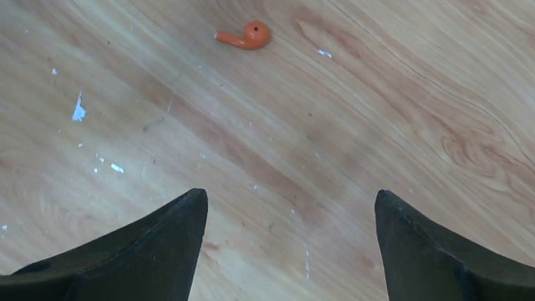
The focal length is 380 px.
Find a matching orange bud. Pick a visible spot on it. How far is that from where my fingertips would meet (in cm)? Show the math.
Where the fingertips would meet: at (290, 200), depth: about 14.9 cm
Matching orange bud: at (243, 36), depth: about 24.1 cm
Ahead = object depth - fingertip depth = 24.1 - 14.9 = 9.2 cm
Right of the fingertips: about -3.4 cm
Down from the fingertips: about -9.2 cm
Distance = sqrt(ahead^2 + right^2 + down^2) = sqrt(9.2^2 + (-3.4)^2 + (-9.2)^2) = 13.4 cm
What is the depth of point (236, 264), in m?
0.251
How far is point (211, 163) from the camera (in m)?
0.245
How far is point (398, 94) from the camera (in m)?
0.253
